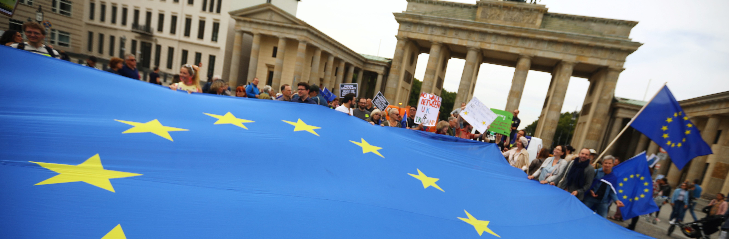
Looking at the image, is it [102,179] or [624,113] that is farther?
[624,113]

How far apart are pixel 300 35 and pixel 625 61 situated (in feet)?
107

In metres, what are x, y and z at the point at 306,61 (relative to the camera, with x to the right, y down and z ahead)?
(-7.29, -7.25, 39.09)

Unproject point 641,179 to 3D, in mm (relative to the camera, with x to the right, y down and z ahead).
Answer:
(5424, 1180, 6133)

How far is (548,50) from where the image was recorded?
30.4 metres

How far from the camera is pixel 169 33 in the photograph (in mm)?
43219

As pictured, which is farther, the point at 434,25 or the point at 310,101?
the point at 434,25

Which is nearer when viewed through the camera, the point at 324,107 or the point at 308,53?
the point at 324,107

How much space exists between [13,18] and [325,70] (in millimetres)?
31362

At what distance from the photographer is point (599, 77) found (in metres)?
32.8

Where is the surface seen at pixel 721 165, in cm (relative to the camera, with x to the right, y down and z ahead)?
(2426, 310, 2131)

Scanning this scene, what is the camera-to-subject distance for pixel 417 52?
38.4 meters

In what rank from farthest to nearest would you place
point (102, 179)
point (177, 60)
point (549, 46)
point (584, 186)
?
point (177, 60)
point (549, 46)
point (584, 186)
point (102, 179)

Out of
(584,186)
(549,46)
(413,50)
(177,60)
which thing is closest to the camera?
(584,186)

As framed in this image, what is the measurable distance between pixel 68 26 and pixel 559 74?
57.9 m

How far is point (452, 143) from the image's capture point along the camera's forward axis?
21.3 feet

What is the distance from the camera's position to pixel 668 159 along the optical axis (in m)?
28.0

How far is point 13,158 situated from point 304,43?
34639 millimetres

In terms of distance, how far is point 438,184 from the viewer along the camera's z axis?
15.6 feet

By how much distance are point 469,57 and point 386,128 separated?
94.0 feet

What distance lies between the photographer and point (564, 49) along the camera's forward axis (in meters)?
30.1

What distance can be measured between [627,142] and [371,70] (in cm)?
3477

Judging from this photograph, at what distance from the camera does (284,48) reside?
36375 mm
